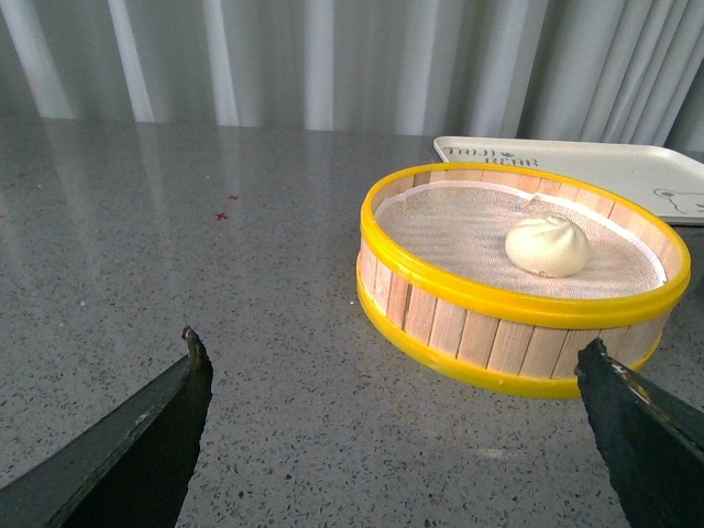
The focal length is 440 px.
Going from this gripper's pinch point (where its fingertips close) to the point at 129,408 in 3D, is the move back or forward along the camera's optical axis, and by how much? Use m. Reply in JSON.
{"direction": "back", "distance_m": 0.026}

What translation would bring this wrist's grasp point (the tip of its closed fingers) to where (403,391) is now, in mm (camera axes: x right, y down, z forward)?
(21, 48, 152)

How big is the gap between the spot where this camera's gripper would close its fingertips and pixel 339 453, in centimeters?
13.6

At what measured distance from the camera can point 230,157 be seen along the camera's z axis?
1.975 ft

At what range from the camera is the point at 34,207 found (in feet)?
1.455

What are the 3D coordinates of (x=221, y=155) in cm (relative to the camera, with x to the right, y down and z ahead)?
(-18.0, -16.0, 61.0)

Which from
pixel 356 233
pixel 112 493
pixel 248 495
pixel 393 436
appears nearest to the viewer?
pixel 112 493

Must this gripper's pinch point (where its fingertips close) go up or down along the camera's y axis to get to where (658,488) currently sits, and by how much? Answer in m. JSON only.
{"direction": "down", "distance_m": 0.017}

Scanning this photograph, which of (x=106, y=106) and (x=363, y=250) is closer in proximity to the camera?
(x=363, y=250)

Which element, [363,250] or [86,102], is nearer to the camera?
[363,250]

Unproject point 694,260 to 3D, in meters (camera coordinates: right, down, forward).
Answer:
(0.320, -0.010, 0.405)

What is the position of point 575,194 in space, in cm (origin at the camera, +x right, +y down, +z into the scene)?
(19.5, -6.6, 37.9)

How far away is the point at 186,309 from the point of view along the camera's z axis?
310 mm

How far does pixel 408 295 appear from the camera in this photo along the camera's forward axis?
261 mm

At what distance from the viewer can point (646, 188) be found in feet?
1.920

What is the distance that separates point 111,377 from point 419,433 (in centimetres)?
17.8

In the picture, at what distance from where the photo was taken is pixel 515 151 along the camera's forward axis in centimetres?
69.2

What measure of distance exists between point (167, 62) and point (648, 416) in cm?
78.4

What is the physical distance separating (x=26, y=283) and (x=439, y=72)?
0.602 m

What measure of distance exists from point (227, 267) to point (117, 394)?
14.0 centimetres

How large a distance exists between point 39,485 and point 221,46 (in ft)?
2.348

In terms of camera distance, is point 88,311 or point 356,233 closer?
point 88,311

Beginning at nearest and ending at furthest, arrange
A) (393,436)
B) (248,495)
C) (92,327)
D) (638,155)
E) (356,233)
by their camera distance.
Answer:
(248,495) < (393,436) < (92,327) < (356,233) < (638,155)

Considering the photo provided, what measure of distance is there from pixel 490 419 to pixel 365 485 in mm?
80

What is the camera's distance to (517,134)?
0.748 m

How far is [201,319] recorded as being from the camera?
301 millimetres

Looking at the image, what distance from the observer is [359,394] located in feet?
0.822
